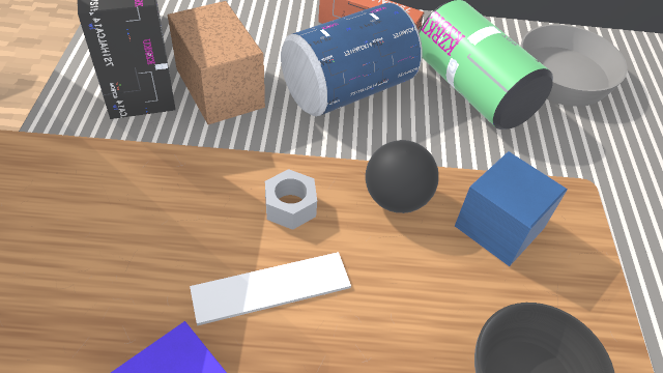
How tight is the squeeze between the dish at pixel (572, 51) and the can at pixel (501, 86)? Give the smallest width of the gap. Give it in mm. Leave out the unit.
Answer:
14
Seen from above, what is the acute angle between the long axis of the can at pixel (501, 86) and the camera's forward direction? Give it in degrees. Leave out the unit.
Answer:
36
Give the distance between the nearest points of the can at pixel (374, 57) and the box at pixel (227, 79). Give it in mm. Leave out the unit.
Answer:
25
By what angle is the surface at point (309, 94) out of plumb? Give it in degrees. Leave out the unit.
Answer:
0
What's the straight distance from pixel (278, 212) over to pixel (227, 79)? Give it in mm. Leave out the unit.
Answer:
128
